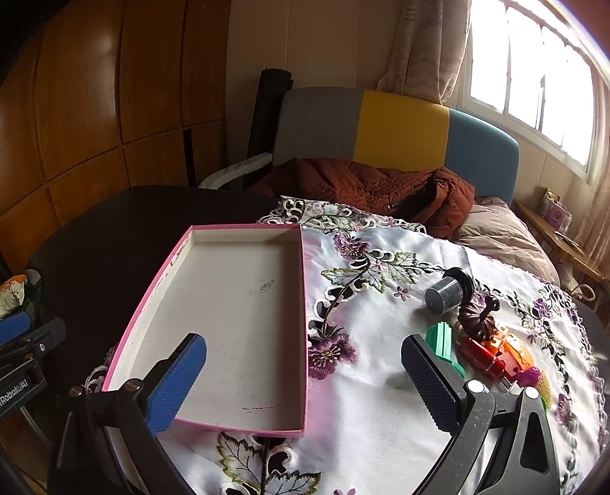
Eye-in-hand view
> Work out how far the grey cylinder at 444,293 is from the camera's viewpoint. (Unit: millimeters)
Around 256 mm.
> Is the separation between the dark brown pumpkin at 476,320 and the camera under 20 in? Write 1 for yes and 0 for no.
1
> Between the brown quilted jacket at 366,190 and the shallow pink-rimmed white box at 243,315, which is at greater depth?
The brown quilted jacket is further.
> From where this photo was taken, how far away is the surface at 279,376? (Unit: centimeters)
Roughly 20.4 cm from the viewpoint.
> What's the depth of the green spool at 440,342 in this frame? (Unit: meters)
Maybe 0.205 m.
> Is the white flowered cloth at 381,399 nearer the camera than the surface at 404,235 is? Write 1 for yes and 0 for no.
1
